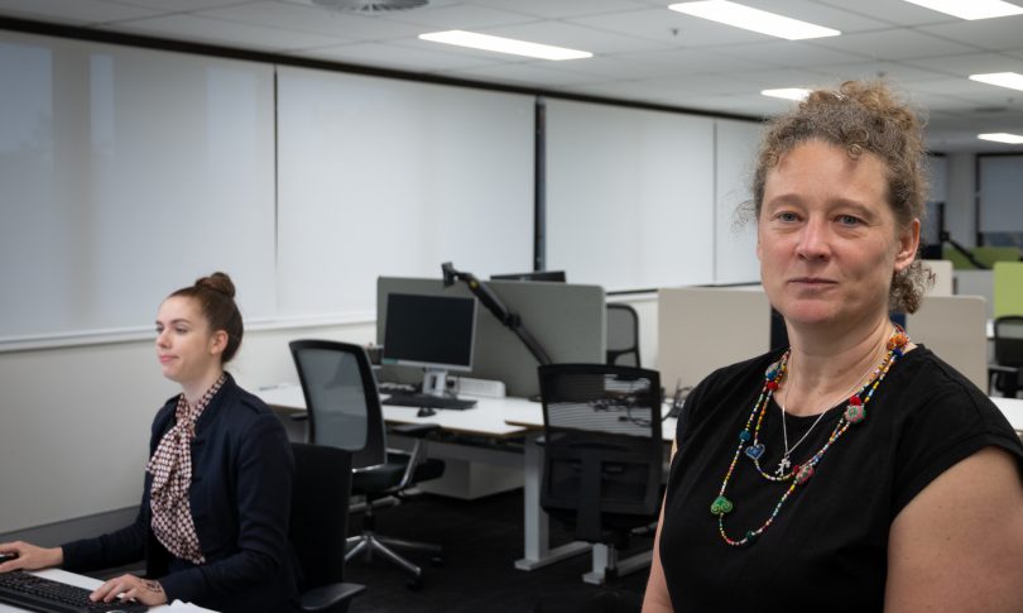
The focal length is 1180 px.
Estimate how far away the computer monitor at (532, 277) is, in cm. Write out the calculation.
Edge pixels: (489, 276), (566, 276)
Actual size: about 40.9 cm
Size in the image = 566 - 489 = 77 px
Distance = focal length * actual size / size in the image = 1180 * 40.9 / 77 = 626.8 cm
